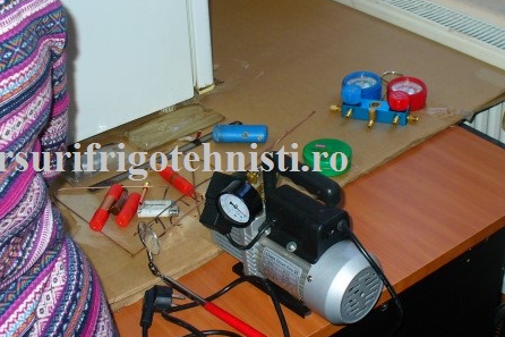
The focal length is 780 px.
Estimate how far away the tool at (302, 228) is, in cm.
104.6
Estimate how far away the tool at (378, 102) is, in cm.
148.8
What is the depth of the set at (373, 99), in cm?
148.8
